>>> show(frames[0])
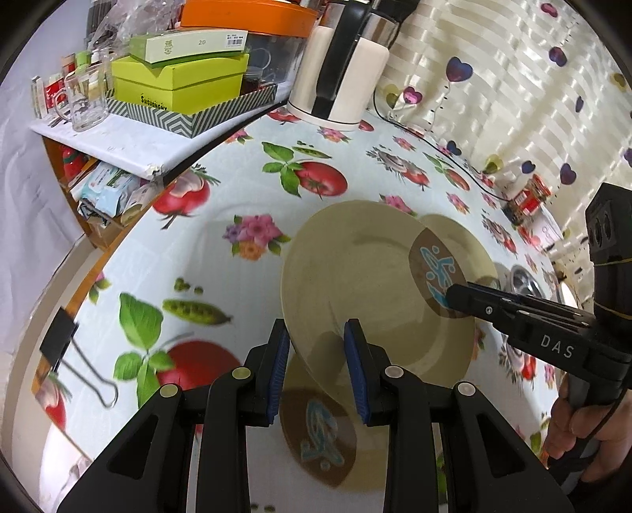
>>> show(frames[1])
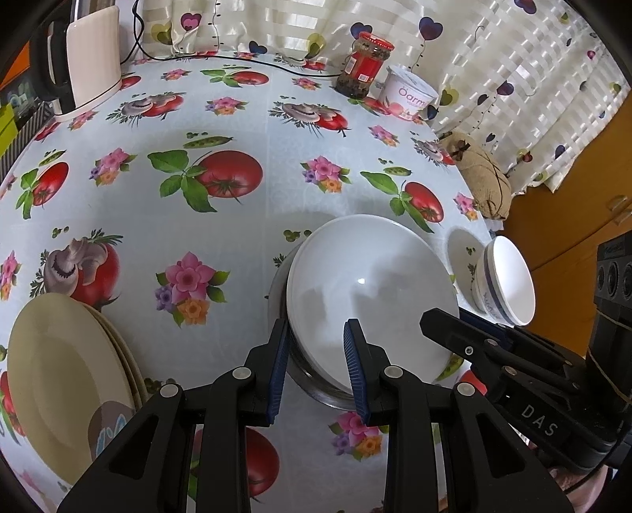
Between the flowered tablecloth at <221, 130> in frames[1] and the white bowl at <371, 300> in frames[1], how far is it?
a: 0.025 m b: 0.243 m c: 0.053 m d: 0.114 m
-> b
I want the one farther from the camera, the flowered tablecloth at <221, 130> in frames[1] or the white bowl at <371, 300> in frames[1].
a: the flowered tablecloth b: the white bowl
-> a
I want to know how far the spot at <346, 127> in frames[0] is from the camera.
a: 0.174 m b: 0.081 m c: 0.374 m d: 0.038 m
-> c
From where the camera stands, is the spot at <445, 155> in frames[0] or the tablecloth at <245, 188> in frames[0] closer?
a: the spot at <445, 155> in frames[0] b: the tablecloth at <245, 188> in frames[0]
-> b
